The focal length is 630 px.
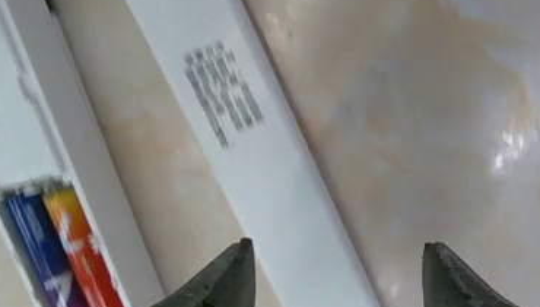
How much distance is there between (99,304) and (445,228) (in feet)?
0.334

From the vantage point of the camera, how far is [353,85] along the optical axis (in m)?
0.173

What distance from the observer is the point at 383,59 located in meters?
0.168

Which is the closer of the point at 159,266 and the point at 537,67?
the point at 537,67

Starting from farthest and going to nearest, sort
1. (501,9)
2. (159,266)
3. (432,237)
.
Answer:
(159,266), (432,237), (501,9)

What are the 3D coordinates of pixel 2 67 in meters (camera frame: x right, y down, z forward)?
(-0.066, -0.021, 0.167)

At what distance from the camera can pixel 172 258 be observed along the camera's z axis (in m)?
0.203

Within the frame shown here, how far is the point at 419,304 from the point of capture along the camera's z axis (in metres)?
0.189

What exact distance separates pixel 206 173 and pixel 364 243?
5.1cm

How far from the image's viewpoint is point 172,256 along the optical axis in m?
0.202

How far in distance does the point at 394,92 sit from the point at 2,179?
0.108 meters

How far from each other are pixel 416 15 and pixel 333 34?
2.3 centimetres

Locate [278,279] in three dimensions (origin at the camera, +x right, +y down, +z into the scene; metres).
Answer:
(0.003, 0.039, 0.197)

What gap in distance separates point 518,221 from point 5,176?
0.142 m

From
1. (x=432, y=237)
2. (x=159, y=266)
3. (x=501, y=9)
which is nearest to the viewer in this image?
(x=501, y=9)

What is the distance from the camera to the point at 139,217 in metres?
0.201

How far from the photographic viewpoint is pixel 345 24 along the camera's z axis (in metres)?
0.168

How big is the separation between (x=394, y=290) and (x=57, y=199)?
0.100 m

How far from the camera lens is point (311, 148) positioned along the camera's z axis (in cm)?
18.1

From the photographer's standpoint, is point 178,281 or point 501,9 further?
point 178,281

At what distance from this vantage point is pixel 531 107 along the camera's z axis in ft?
0.536

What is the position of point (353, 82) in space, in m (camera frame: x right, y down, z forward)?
(0.023, -0.019, 0.172)

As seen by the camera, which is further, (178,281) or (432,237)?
(178,281)
